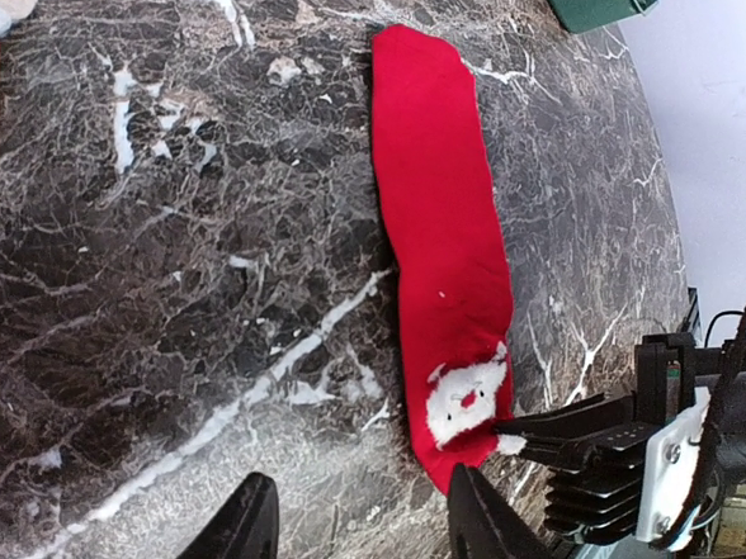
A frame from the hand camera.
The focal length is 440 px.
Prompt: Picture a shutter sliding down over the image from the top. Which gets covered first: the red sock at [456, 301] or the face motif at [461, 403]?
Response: the red sock

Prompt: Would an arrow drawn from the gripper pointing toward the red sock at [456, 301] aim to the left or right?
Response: right

